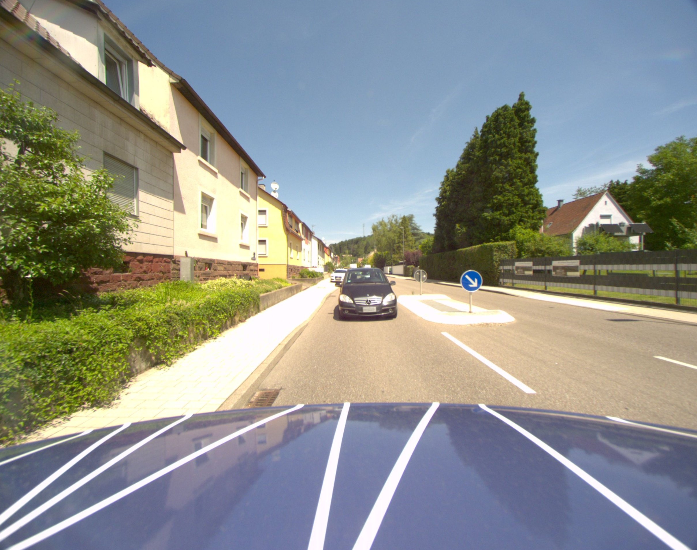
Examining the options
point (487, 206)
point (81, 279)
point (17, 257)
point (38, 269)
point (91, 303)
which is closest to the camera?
point (17, 257)

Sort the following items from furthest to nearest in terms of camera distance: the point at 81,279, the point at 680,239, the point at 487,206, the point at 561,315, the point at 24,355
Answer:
the point at 487,206 > the point at 680,239 > the point at 561,315 > the point at 81,279 > the point at 24,355

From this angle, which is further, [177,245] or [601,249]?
[601,249]

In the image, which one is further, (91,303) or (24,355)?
(91,303)

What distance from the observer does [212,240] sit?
11176mm

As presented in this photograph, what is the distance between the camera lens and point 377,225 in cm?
6612

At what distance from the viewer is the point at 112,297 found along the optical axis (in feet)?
20.9

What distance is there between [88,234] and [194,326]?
2.09m

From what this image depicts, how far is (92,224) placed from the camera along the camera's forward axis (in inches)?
149

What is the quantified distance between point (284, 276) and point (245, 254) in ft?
33.2

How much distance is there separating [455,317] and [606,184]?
77.0m

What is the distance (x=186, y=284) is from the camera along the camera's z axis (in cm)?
860

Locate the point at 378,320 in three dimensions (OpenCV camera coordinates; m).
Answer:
(0.98, 1.46, 8.57)

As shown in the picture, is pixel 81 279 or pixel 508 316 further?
pixel 508 316

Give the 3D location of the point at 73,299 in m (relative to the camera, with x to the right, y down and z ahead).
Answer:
(-5.53, 0.50, 5.29)

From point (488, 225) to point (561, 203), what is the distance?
22576 millimetres

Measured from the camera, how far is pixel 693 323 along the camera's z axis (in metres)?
6.73

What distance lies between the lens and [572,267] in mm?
11319

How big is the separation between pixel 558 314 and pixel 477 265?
10.9 meters

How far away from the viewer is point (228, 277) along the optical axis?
12.6 metres

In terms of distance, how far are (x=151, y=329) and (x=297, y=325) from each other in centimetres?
424

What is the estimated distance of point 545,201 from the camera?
18.9m

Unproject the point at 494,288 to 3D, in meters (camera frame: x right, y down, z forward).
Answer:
(9.35, 0.88, 16.84)
